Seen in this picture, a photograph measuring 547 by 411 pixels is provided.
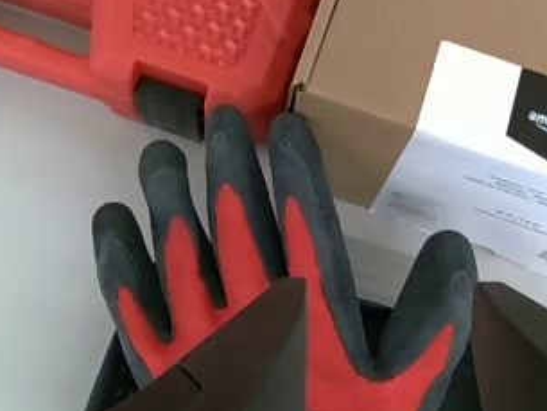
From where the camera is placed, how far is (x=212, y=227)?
27.3cm

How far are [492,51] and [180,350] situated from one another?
0.168 metres

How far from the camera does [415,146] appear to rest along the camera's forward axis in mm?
277

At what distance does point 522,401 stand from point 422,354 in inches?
7.07

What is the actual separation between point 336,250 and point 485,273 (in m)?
0.137

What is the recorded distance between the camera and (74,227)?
0.364 metres

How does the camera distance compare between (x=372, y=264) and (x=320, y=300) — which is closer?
(x=320, y=300)

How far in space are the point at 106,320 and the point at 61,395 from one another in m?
0.040

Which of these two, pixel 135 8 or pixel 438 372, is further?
pixel 135 8

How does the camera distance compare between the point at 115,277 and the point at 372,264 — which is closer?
the point at 115,277

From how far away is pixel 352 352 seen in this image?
250mm

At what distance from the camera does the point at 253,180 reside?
27.4 centimetres

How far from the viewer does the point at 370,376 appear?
9.88 inches

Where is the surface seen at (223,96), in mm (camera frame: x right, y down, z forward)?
(-22, -49, 310)

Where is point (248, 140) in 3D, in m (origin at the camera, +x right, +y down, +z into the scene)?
(-0.010, -0.026, 0.279)

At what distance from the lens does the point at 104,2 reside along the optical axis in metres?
0.324

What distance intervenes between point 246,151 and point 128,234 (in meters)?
0.057

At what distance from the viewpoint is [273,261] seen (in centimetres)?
26.8

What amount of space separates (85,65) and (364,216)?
0.158m

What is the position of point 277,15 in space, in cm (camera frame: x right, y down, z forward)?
(0.2, -8.9, 32.2)

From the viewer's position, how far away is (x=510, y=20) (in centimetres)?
27.4
